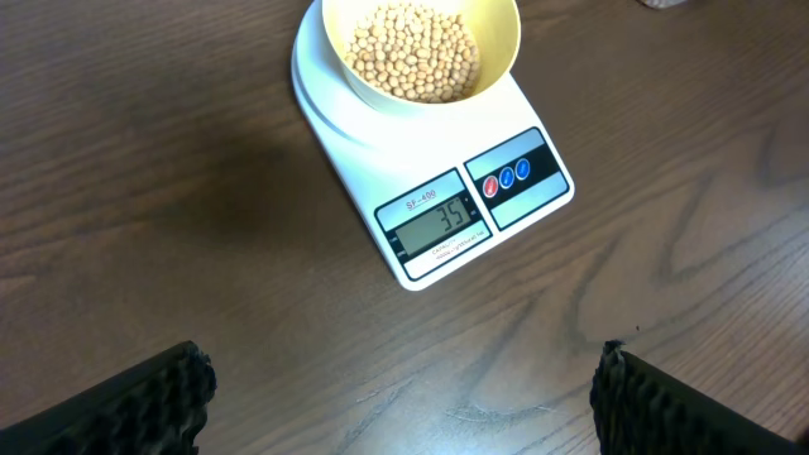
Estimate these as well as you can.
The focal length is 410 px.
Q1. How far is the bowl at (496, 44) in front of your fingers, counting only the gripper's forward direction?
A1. I'd say 0.22 m.

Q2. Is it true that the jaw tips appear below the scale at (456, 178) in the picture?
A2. Yes.

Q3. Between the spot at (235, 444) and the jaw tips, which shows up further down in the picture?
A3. The spot at (235, 444) is further down in the picture.

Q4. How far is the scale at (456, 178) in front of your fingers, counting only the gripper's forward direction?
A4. I'd say 0.20 m.

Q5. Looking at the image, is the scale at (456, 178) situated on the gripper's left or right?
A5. Right!

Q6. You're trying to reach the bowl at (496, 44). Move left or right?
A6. The bowl at (496, 44)? right.

